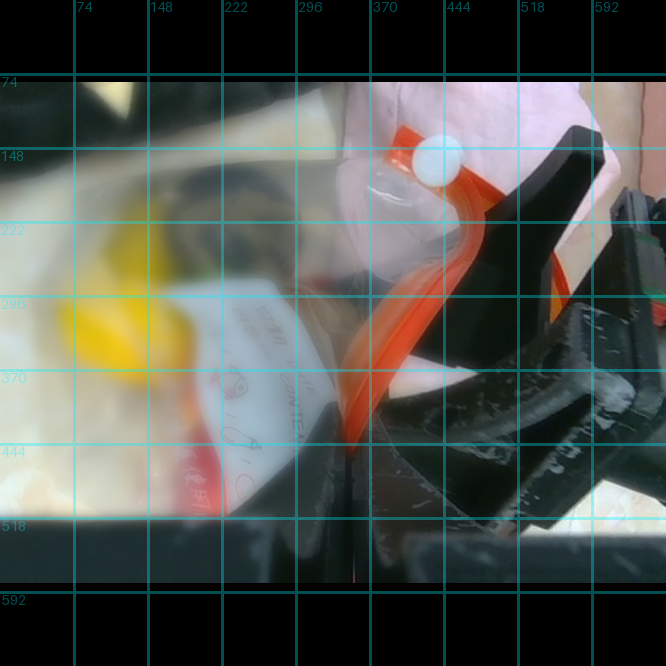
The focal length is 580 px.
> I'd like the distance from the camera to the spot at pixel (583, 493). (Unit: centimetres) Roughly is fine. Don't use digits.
thirteen centimetres
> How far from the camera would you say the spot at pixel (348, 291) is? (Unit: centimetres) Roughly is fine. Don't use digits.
twenty-three centimetres
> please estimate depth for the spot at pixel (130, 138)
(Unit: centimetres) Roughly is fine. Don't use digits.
twenty-nine centimetres
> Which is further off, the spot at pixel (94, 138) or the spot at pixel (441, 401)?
the spot at pixel (94, 138)
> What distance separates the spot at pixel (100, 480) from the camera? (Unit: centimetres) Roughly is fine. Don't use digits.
thirty-one centimetres
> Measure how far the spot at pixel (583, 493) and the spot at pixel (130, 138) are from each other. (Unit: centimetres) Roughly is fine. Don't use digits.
twenty-six centimetres
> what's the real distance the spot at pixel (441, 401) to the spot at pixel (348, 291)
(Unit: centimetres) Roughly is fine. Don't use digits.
nine centimetres
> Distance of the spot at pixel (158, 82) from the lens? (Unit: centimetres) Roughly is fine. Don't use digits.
twenty-eight centimetres
